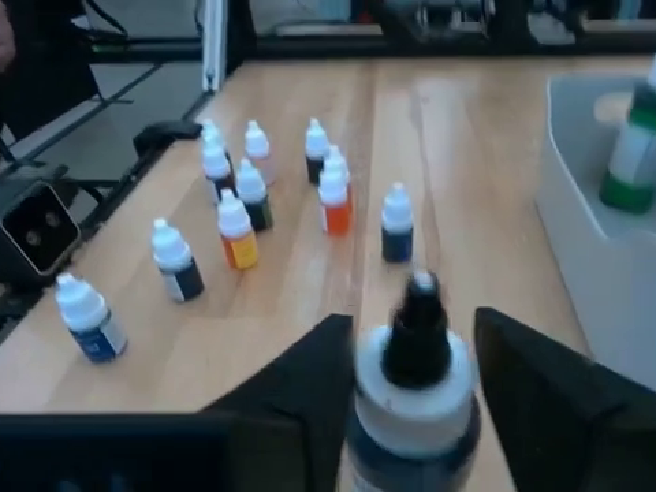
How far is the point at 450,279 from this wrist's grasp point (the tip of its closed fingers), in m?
0.152

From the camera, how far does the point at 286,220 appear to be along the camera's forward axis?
1.023 feet

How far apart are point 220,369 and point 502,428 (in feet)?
0.524

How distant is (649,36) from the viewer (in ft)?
1.794

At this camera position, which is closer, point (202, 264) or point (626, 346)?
point (626, 346)

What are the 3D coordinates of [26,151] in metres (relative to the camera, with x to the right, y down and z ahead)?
(-1.530, -0.486, 2.422)

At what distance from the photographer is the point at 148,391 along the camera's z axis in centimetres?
21.3

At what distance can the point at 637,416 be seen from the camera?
0.054 meters

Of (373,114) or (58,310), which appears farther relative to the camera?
(373,114)

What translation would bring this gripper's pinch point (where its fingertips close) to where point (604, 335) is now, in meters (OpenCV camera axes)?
(0.100, 0.020, 0.076)

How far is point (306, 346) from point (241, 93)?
1.602ft

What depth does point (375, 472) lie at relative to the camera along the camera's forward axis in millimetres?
97

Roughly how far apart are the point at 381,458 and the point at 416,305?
3.6cm

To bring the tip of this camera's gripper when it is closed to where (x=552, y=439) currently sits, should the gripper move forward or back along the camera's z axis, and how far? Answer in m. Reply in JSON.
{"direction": "back", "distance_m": 0.041}

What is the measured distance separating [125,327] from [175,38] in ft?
1.718

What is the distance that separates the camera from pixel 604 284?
0.595ft

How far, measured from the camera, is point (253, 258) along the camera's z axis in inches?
10.80

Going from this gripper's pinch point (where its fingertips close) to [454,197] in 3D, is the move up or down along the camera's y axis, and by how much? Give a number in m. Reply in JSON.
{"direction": "up", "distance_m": 0.055}

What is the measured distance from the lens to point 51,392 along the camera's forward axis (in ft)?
0.716

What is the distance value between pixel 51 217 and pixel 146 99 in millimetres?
2987

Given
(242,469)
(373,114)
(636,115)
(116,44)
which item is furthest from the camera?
(116,44)

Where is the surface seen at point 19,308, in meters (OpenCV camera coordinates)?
(-0.171, 0.035, 0.264)

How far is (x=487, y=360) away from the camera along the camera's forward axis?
93 millimetres

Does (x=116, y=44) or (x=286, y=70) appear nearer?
(x=286, y=70)

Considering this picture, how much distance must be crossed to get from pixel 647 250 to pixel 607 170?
166mm

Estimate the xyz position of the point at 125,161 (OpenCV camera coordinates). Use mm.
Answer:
(-975, -408, 2256)

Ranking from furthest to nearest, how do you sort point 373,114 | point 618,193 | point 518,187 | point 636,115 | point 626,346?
point 373,114 > point 518,187 > point 618,193 > point 636,115 > point 626,346
